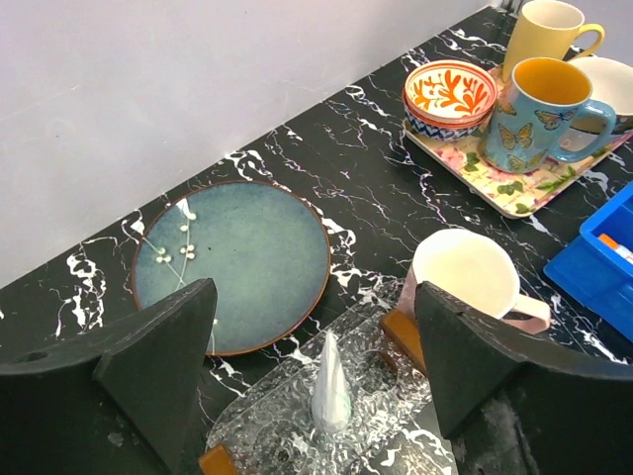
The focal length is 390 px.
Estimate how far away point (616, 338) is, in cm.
39.2
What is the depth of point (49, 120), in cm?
34.5
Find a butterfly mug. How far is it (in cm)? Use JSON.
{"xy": [537, 86], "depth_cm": 46.4}
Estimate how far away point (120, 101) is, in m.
0.378
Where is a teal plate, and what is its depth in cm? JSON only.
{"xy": [244, 235], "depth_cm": 45.1}
